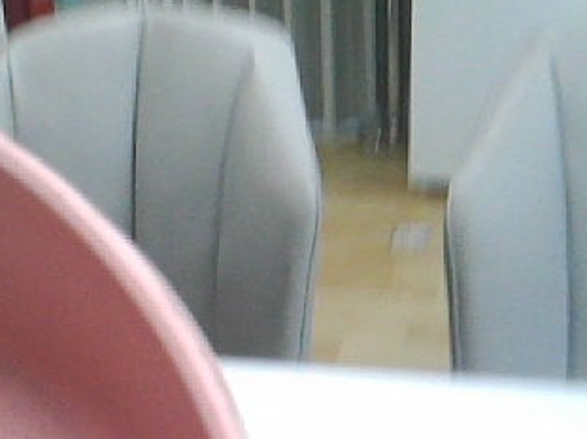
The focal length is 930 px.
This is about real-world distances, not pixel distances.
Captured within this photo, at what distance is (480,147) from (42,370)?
0.80m

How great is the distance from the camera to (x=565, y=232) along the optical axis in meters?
0.94

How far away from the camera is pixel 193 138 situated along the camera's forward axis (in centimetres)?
103.5

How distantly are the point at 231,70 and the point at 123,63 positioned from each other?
14.7 cm

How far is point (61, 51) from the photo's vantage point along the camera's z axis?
1074 millimetres

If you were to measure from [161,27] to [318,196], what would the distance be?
1.024 feet

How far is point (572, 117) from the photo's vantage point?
937 mm

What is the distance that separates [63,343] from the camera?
14.4cm

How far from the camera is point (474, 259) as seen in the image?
0.88 m

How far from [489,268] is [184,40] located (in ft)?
1.41

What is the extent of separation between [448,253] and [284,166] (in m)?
0.18

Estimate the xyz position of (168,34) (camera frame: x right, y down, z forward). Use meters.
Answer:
(-0.142, -0.210, 1.068)

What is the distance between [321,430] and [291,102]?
1.670 ft

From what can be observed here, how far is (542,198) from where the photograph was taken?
36.26 inches

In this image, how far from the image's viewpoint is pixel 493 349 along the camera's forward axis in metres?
0.91

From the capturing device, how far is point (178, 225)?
105.8cm

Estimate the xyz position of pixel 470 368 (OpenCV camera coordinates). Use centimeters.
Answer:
(17.1, 14.5, 90.3)

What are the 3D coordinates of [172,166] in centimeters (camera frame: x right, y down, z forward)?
(-13.7, -6.0, 105.2)
